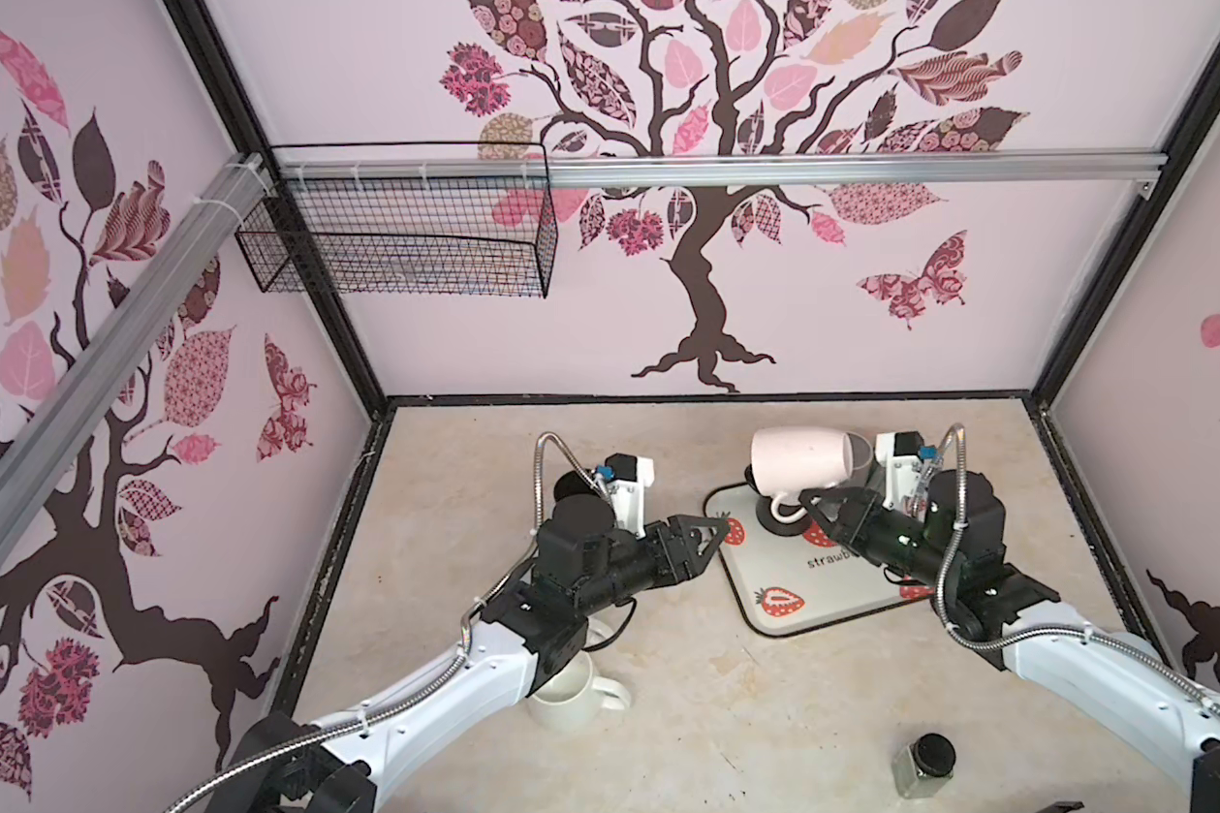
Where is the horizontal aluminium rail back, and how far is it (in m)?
(1125, 169), 0.944 m
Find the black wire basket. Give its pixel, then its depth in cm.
(499, 241), 83.0 cm
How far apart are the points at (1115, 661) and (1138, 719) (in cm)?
4.5
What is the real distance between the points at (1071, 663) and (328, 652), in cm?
87.2
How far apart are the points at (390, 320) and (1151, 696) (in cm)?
110.1
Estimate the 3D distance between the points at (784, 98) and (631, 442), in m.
0.560
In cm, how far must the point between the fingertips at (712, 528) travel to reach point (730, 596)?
21.6
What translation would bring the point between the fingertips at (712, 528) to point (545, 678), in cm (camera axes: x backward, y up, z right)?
17.8, -11.6, -15.5
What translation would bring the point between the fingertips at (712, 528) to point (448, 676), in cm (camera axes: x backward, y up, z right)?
27.1, -8.6, -21.0
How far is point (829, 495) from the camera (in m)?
0.783
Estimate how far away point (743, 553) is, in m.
1.045
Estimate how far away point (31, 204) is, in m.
0.605
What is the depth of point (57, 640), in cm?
63.4
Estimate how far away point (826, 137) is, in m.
0.934
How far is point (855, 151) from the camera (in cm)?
95.2
